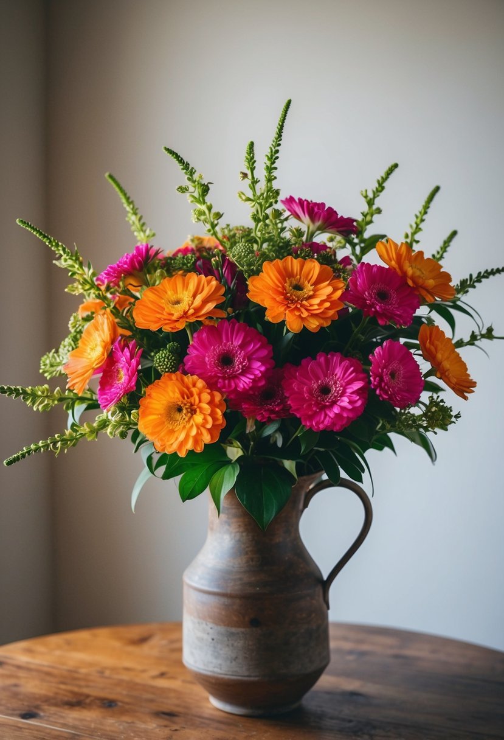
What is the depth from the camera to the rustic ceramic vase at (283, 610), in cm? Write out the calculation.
Opposite edges: (305, 476), (232, 713)
Actual span across the line of sight: about 30.6 cm
Span in pixels = sqrt((305 - 232)^2 + (713 - 476)^2) = 248 px
Focal length: about 730 px
Distance from the camera = focal length * actual span / span in pixels = 730 * 30.6 / 248 = 90.1 cm
